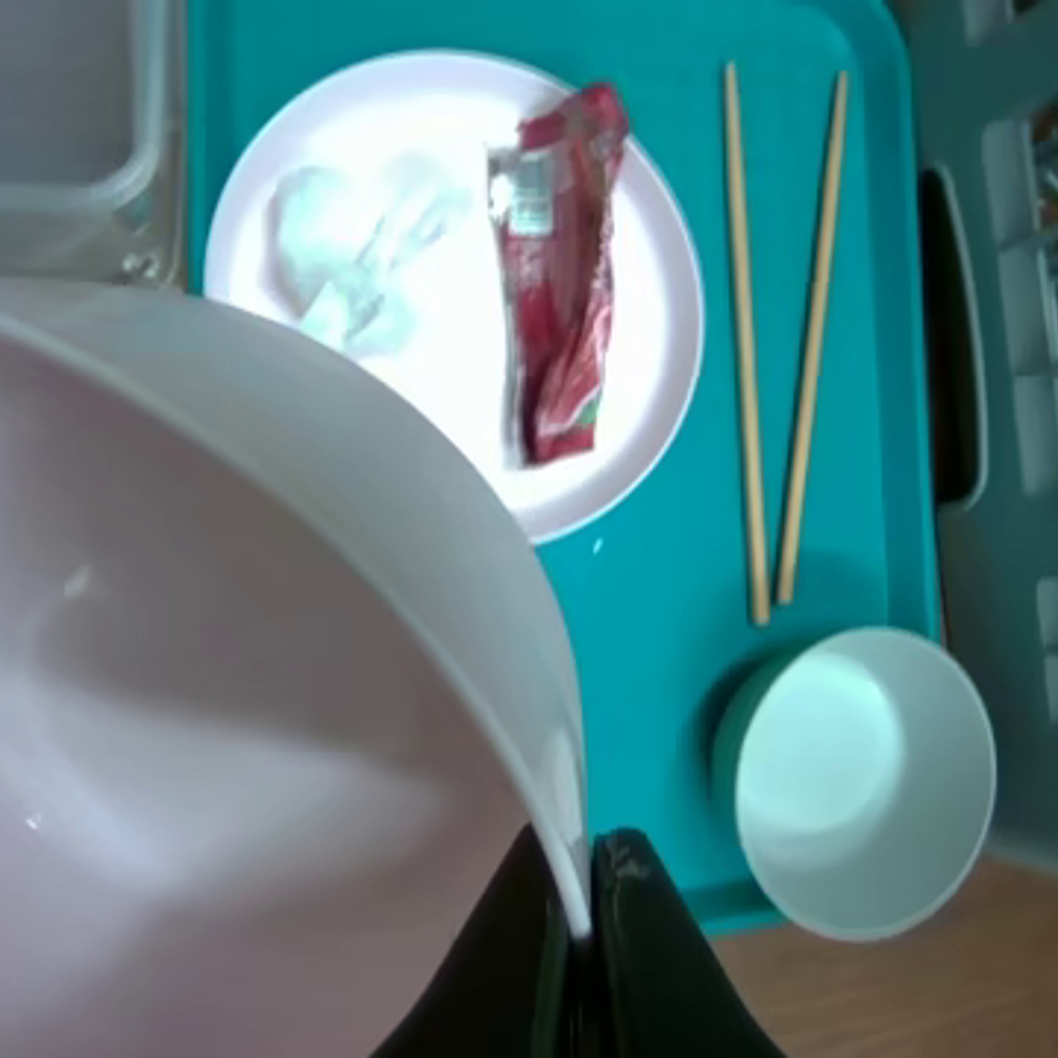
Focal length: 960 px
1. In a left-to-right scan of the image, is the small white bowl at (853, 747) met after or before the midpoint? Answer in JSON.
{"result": "after"}
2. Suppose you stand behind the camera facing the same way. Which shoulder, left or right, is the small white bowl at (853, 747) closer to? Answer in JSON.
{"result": "right"}
